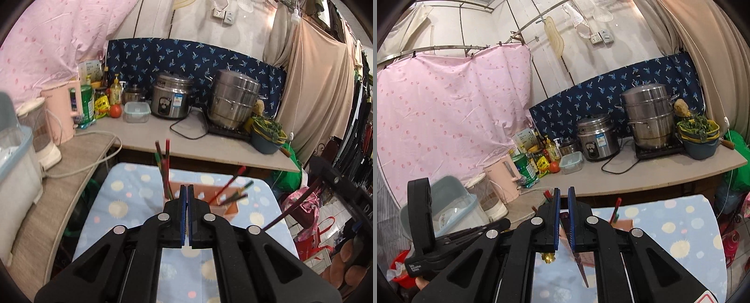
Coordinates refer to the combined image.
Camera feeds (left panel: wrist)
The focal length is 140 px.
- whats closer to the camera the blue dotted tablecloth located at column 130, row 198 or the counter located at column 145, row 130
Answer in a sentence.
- Of the blue dotted tablecloth located at column 130, row 198 and the counter located at column 145, row 130, nearest the camera position is the blue dotted tablecloth.
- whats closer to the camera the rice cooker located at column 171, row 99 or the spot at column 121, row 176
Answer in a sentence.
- Of the rice cooker located at column 171, row 99 and the spot at column 121, row 176, nearest the camera position is the spot at column 121, row 176.
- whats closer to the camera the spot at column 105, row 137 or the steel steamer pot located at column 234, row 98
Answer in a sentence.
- Of the spot at column 105, row 137 and the steel steamer pot located at column 234, row 98, nearest the camera position is the spot at column 105, row 137.
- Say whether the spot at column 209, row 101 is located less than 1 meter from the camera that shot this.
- yes
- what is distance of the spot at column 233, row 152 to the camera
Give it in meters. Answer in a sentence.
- Measured from the camera, the spot at column 233, row 152 is 0.697 meters away.
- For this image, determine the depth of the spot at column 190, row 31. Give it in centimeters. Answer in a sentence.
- The spot at column 190, row 31 lies at roughly 82.5 centimeters from the camera.
